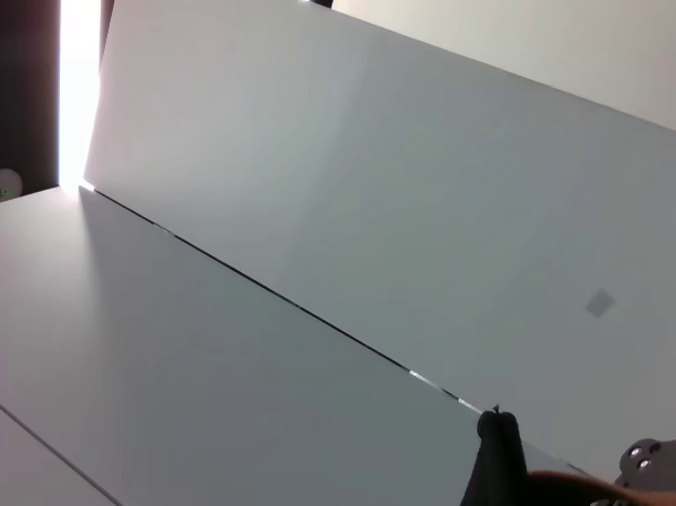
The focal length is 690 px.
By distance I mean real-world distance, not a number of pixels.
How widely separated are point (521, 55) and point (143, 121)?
0.74 m

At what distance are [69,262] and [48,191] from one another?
0.617 ft

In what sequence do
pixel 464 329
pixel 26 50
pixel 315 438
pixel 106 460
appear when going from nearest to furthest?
pixel 106 460, pixel 315 438, pixel 464 329, pixel 26 50

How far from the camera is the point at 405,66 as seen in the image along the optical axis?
768 millimetres

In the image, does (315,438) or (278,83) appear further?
(278,83)

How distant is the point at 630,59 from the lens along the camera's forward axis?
122.8cm

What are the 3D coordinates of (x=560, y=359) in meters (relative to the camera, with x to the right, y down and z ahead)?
(0.241, 0.116, 0.757)

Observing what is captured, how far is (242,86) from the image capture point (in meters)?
0.87

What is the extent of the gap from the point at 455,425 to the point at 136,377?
0.35 metres

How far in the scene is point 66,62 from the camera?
6.024 ft

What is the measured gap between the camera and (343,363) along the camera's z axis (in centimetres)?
81.9

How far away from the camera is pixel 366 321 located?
86.0cm

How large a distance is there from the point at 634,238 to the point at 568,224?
64mm

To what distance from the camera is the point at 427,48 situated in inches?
29.65

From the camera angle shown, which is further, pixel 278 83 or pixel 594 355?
pixel 278 83

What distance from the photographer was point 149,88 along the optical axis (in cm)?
94.3

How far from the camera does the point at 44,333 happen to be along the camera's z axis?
73.8 centimetres

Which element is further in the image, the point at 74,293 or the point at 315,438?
the point at 74,293

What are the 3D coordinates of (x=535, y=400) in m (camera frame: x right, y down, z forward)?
(0.220, 0.165, 0.779)

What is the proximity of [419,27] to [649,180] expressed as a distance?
32.03 inches

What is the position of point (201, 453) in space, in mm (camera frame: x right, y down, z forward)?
(-128, 189, 650)

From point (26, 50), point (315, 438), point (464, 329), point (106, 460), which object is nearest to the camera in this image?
point (106, 460)

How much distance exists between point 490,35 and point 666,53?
31.1 cm
